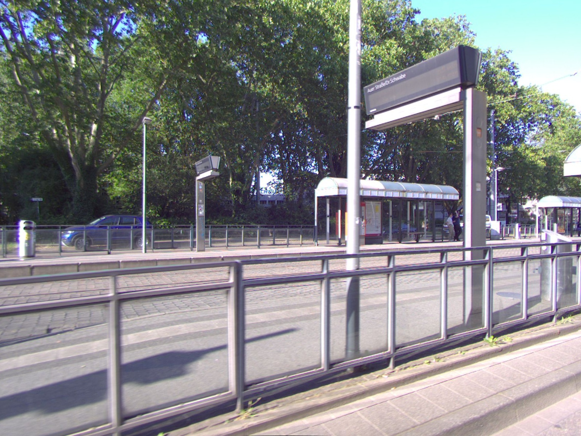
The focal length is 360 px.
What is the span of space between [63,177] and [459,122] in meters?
24.8

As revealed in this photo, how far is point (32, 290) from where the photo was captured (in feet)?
24.3

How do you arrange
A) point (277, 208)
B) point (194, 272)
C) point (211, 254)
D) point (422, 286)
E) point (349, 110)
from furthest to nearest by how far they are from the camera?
point (277, 208)
point (211, 254)
point (194, 272)
point (422, 286)
point (349, 110)

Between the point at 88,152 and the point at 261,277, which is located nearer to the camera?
the point at 261,277

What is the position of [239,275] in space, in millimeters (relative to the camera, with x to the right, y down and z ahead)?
(-1352, 1456, 9351)

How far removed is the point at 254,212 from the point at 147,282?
786 inches

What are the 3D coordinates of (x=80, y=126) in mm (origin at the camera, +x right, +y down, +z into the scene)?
(-11470, -4776, 19482)

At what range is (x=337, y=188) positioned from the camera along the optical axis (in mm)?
15300

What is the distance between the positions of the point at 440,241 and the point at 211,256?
1209 centimetres

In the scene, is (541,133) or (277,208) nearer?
(277,208)

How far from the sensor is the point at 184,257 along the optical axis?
1084cm

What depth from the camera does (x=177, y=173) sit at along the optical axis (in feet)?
81.3

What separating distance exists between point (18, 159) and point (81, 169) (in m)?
5.19

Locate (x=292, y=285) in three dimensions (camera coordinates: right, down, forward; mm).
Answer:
(50, 1450, 7982)

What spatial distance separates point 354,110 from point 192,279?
689 cm

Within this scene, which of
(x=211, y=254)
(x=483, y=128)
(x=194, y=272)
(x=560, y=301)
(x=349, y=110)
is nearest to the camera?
(x=349, y=110)

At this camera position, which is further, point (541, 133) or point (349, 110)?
point (541, 133)

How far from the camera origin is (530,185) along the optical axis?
4143 centimetres

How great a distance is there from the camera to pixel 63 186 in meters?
22.6

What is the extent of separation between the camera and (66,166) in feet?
75.2

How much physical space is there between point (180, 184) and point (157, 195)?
169 cm

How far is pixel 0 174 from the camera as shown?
116 feet

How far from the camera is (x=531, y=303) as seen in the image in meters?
5.19
